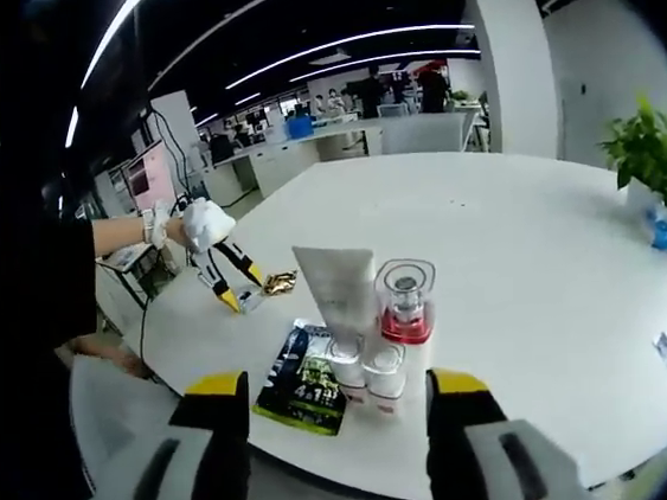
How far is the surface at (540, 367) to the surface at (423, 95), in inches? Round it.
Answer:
Best guess: 172in.
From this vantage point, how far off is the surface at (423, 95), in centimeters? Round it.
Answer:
The surface at (423, 95) sits about 337cm away.
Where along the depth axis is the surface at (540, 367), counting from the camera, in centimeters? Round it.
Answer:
I'd say 19cm.
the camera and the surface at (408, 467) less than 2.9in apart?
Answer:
no
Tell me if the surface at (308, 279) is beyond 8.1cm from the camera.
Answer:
yes
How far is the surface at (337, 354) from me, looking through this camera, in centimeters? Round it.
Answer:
Looks like 17cm.
